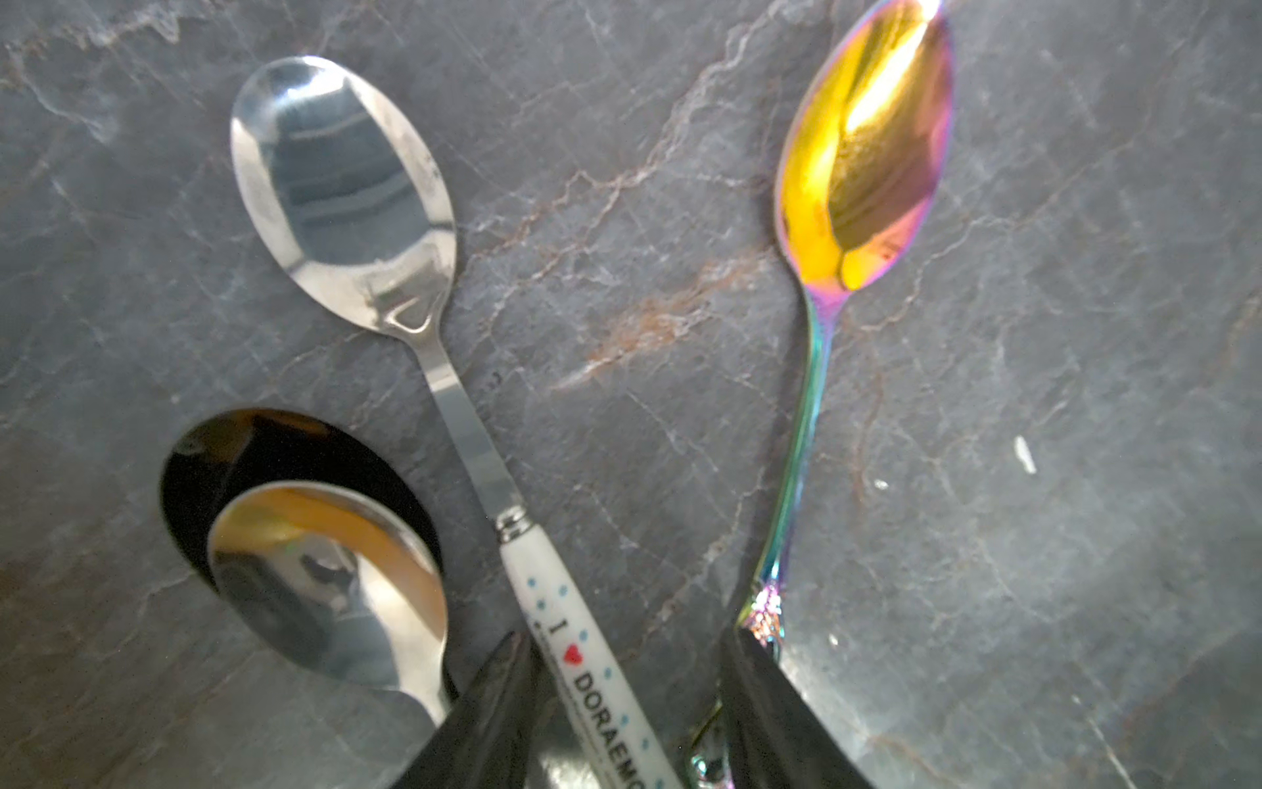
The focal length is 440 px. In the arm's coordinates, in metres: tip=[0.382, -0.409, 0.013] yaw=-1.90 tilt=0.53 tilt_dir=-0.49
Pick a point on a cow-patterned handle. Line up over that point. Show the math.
Cow-patterned handle: pixel (628, 760)
Going straight down, the gripper lands at: (625, 638)
Gap right in the image ~ 0.000 m
Gap up in the image ~ -0.018 m
Image right, in the arm's axes = (cos(yaw), sin(yaw)) = (cos(-1.90), sin(-1.90)) = (-0.323, -0.946)
Image up, in the arm's axes = (-sin(yaw), cos(yaw)) = (0.946, -0.323)
Move = gap right * image right + gap up * image up = 0.000 * (-0.323, -0.946) + (-0.018) * (0.946, -0.323) = (-0.017, 0.006) m
Goal = tip + move = (0.382, -0.409) + (-0.017, 0.006) = (0.365, -0.403) m
Distance to move = sqrt((-0.017)**2 + 0.006**2) = 0.018 m
Lined up before moving (within 0.02 m)? 0.018 < 0.02, so yes
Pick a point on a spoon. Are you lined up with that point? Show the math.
Spoon: pixel (339, 179)
Going straight down, the gripper lands at: (625, 638)
Gap right in the image ~ -0.061 m
Gap up in the image ~ 0.094 m
Image right, in the arm's axes = (cos(yaw), sin(yaw)) = (cos(-1.90), sin(-1.90)) = (-0.323, -0.946)
Image up, in the arm's axes = (-sin(yaw), cos(yaw)) = (0.946, -0.323)
Move = gap right * image right + gap up * image up = -0.061 * (-0.323, -0.946) + 0.094 * (0.946, -0.323) = (0.109, 0.027) m
Goal = tip + move = (0.382, -0.409) + (0.109, 0.027) = (0.491, -0.382) m
Distance to move = sqrt(0.109**2 + 0.027**2) = 0.112 m
Lined up (within 0.02 m)? 0.112 >= 0.02, so no
